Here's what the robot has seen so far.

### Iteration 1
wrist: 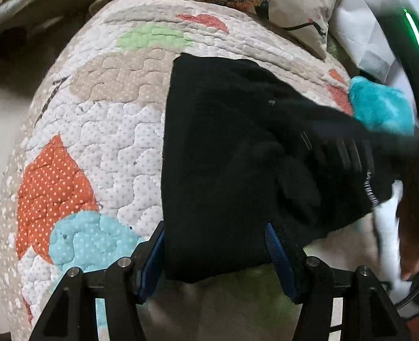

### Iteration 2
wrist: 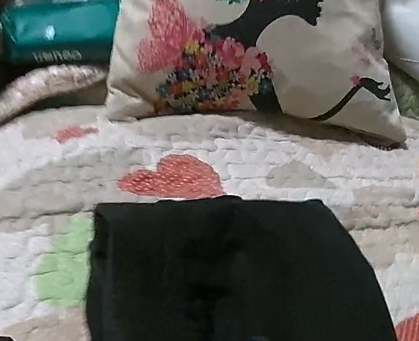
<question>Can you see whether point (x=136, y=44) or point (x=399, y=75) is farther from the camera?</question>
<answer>point (x=399, y=75)</answer>
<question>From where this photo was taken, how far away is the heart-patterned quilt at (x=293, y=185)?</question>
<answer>381 mm</answer>
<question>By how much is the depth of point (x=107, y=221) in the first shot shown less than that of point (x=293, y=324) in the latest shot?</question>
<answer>79 mm</answer>
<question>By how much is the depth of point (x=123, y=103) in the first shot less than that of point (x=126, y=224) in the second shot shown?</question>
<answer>49 mm</answer>
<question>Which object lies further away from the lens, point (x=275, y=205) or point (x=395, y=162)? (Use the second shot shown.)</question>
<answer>point (x=395, y=162)</answer>
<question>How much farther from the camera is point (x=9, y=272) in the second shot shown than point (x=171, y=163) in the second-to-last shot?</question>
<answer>110 mm</answer>
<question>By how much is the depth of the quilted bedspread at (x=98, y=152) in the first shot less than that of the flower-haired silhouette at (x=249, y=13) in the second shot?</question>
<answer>285 mm</answer>
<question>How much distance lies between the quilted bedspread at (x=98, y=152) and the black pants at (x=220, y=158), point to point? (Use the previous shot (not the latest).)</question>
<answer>93 mm</answer>
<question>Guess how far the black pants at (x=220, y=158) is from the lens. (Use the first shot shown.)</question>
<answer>138 mm</answer>
